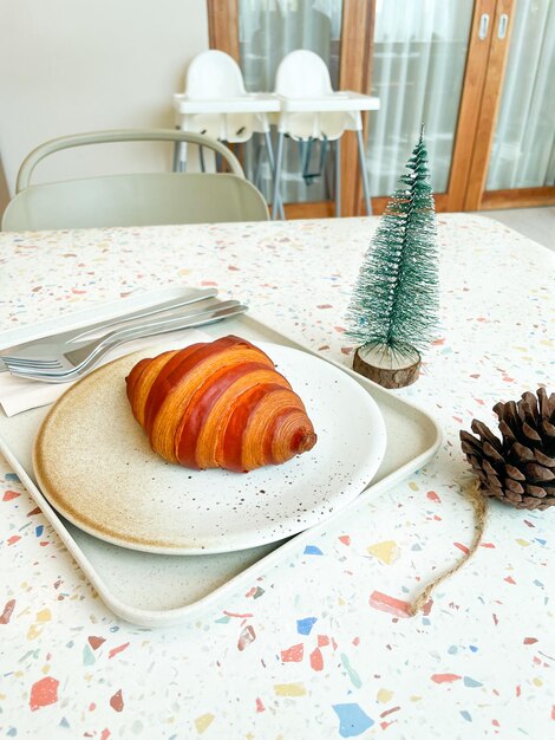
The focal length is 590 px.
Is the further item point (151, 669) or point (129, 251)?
point (129, 251)

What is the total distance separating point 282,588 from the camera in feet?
1.13

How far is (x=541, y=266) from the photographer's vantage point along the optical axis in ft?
2.78

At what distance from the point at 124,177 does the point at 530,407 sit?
983 mm

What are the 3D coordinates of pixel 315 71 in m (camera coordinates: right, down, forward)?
(0.17, -1.34, 2.63)

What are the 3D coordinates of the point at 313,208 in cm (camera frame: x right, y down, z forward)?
(19, -84, 304)

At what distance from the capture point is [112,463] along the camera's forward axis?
400 mm

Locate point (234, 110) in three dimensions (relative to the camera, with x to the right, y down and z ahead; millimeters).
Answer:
(-166, -996, 2248)

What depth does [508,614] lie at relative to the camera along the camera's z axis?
33 centimetres

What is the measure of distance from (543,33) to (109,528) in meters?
3.53

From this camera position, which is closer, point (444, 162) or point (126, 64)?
point (126, 64)

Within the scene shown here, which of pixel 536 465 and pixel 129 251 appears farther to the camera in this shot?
pixel 129 251

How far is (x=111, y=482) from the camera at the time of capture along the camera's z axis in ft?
1.25

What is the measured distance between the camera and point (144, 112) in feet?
8.57

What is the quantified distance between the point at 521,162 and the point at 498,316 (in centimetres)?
311

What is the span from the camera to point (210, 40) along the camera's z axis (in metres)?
2.56

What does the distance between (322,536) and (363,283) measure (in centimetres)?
24

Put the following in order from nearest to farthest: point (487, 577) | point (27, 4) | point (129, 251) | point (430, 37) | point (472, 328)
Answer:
point (487, 577)
point (472, 328)
point (129, 251)
point (27, 4)
point (430, 37)

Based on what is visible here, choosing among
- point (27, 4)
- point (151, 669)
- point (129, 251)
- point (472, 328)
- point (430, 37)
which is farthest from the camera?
point (430, 37)

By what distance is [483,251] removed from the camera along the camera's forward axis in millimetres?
911

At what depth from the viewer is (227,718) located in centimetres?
28

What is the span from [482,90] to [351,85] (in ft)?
2.40

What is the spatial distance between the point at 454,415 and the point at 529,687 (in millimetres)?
246
